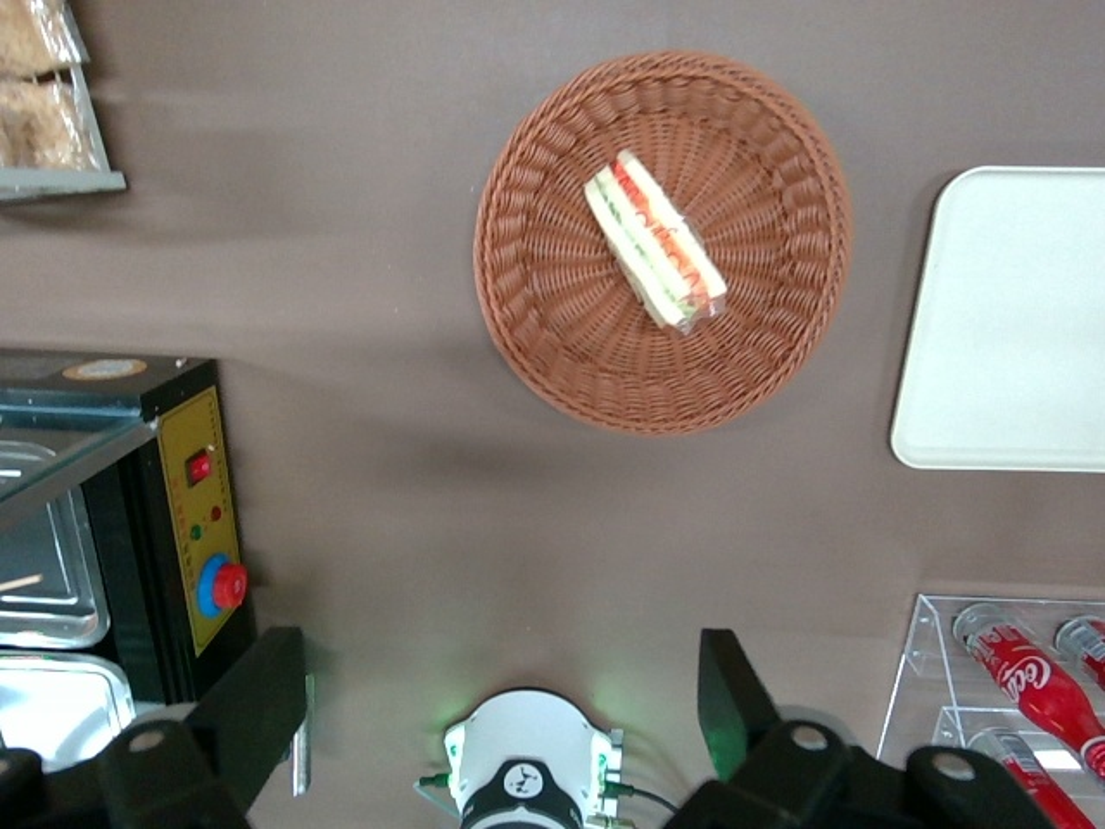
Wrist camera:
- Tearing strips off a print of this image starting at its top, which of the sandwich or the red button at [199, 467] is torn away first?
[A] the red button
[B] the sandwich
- [B]
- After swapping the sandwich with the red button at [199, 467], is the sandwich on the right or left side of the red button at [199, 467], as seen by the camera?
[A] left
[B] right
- [A]
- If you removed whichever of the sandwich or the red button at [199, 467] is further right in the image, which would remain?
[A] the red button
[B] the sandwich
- [A]
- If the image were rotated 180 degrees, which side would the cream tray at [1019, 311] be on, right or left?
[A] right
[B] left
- [B]
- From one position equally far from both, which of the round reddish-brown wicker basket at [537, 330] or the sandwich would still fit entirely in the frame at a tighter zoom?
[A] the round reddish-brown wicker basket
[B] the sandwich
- [B]
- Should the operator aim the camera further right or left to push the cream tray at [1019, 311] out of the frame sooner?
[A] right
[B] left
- [B]
